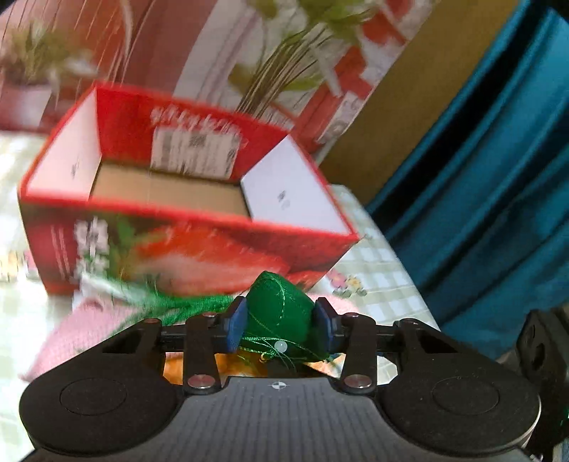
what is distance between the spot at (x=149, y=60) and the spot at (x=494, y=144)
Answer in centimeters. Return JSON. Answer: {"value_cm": 72.7}
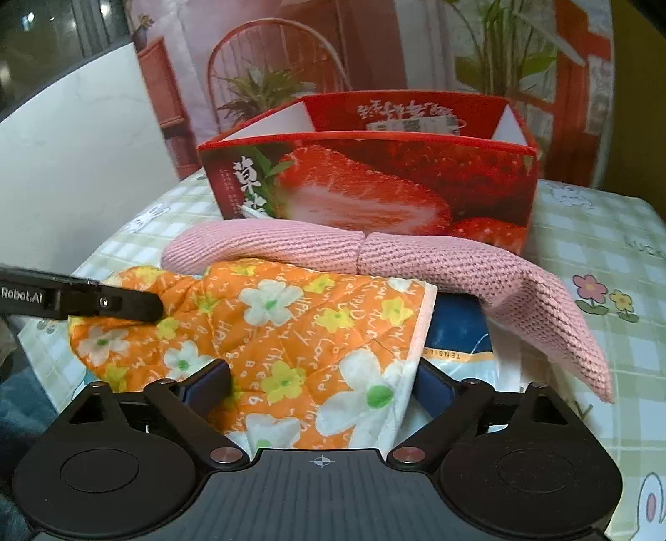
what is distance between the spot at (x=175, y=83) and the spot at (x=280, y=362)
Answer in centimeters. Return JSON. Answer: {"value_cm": 94.3}
